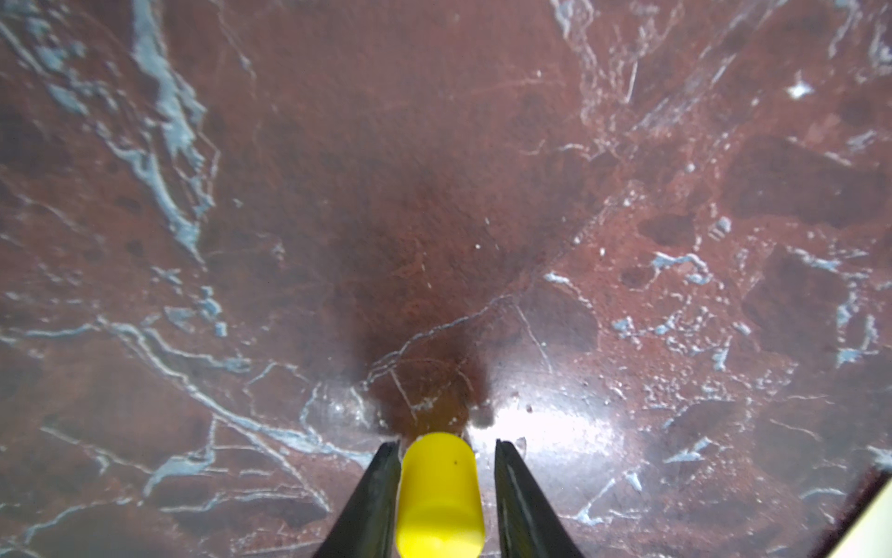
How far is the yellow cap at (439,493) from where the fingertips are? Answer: 1.1 centimeters
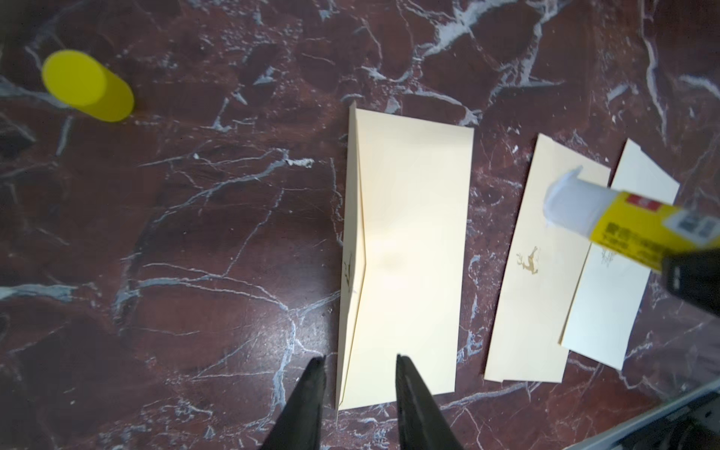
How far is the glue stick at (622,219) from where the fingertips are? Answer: 12.4 centimeters
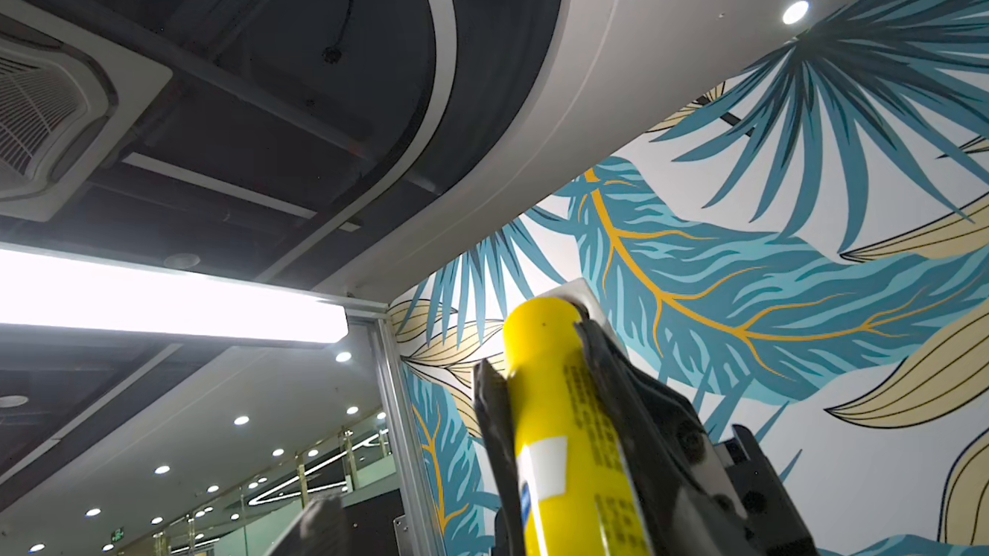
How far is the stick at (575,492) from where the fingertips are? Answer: 1.4 centimeters
